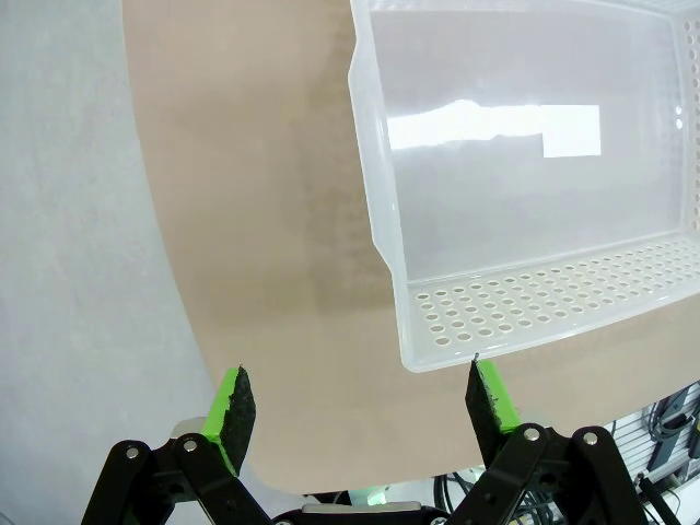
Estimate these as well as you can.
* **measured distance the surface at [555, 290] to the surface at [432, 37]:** 172 millimeters
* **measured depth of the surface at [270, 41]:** 200 millimeters
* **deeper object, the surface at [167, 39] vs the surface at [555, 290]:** The surface at [555, 290]
